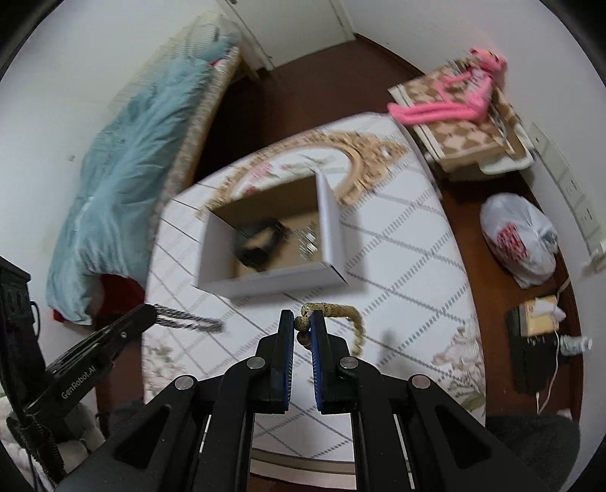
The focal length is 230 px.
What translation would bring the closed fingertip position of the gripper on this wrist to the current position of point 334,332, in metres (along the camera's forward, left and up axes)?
(0.125, -0.036, -0.049)

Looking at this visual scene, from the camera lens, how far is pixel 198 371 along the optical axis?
1.011 feet

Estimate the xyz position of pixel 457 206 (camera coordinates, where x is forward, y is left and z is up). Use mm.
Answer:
(652, -529, 173)

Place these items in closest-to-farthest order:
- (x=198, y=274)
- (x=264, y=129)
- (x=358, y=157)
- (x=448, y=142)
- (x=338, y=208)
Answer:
(x=198, y=274), (x=338, y=208), (x=358, y=157), (x=448, y=142), (x=264, y=129)

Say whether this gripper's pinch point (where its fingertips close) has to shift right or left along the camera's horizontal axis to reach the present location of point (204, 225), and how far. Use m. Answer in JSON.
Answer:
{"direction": "left", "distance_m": 0.139}

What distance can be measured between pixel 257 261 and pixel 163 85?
174.9 cm

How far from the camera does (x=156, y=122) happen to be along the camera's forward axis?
60.2 centimetres

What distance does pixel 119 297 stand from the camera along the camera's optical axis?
61.7 centimetres

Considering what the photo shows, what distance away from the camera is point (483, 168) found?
0.47 m

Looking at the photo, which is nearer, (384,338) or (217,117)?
(384,338)

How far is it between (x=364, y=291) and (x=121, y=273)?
1.723 feet

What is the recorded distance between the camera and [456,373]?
181mm

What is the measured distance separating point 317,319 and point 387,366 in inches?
6.27

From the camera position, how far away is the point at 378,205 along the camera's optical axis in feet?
0.95

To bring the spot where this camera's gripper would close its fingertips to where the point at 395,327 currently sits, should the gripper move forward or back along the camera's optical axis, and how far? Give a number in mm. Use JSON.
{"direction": "forward", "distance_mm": 99}

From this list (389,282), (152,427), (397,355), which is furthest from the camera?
(389,282)

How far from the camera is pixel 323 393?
6.6 cm

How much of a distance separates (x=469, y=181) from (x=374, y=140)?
0.59m

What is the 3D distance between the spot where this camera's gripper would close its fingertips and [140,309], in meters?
0.14

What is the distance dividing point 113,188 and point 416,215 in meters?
0.67

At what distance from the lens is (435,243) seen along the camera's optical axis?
24.1 cm

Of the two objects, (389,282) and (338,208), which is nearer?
(389,282)

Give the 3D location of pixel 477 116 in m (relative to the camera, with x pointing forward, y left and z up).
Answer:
(0.475, -0.550, 0.442)

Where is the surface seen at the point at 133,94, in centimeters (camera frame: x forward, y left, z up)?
(118.2, 138.4, 134.4)

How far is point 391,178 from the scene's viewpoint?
0.967ft

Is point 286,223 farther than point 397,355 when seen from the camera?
Yes

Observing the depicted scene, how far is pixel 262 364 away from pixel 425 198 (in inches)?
11.02
